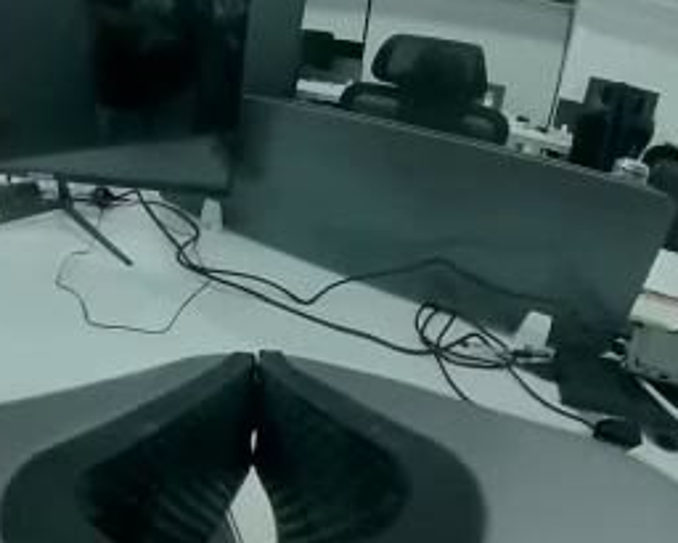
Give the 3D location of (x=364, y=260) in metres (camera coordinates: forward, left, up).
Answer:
(0.630, -0.039, 0.016)

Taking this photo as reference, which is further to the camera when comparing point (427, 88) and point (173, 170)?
point (427, 88)

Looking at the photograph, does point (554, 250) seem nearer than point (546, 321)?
Yes

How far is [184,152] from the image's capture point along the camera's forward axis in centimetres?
54.8

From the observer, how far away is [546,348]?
1.872 feet

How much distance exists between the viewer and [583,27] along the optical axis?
2.642 metres

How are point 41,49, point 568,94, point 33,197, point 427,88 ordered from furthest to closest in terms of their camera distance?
point 568,94 → point 427,88 → point 33,197 → point 41,49

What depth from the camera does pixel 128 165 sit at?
1.768 feet

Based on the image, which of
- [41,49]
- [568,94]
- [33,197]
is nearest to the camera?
[41,49]

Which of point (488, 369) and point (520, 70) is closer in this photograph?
point (488, 369)

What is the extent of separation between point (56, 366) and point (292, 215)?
403 millimetres

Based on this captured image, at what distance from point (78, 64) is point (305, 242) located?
1.468 ft

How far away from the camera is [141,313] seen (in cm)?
49.2

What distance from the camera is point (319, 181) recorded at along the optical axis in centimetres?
59.7

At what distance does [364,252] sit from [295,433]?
0.531 metres

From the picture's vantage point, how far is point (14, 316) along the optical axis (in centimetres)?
41.7

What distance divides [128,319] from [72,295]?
93 mm

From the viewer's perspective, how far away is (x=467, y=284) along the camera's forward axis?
23.14 inches

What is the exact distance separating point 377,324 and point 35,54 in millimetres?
627

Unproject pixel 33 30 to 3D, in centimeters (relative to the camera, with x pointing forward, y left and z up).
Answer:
(38.4, 42.5, 31.6)

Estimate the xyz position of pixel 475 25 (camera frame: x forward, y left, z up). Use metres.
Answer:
(3.012, -1.274, 2.049)

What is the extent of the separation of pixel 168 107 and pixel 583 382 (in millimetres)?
677

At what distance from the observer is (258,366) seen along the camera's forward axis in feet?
0.361
